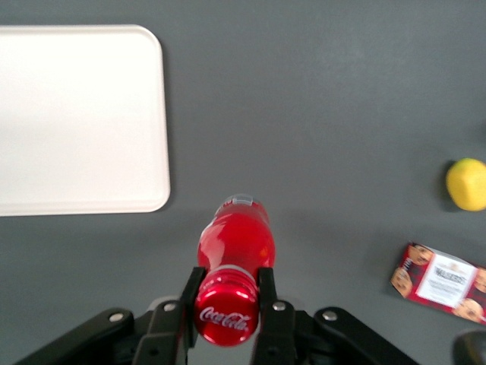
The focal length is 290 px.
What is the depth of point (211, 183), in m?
0.427
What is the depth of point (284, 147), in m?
0.424
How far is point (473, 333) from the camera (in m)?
0.476
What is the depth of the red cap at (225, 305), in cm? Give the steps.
Physical size: about 2.6 cm
Edge pixels: (194, 305), (258, 305)
Size in the image = 258 - 194 = 64 px
Depth = focal length * physical size / size in the image = 290 * 2.6 / 64 = 11.8 cm
